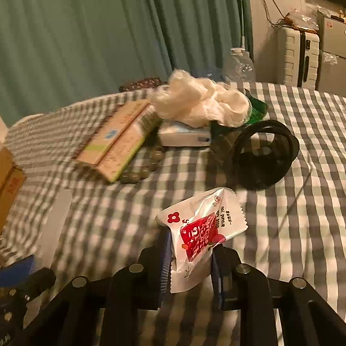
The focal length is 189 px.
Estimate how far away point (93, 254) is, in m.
0.145
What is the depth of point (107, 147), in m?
0.166
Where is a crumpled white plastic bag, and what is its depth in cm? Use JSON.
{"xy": [204, 101], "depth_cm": 15.4}
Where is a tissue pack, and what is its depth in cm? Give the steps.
Pixel: (186, 136)
Endpoints: (158, 134), (210, 134)
Size in pixels = 210 - 158 = 52 px
True size ~ 5.2 cm
Distance from the camera = focal length * true size / size in pixels = 189 * 5.2 / 52 = 18.9 cm
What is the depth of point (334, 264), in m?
0.094
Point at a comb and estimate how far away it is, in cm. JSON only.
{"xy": [58, 217], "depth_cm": 17.8}
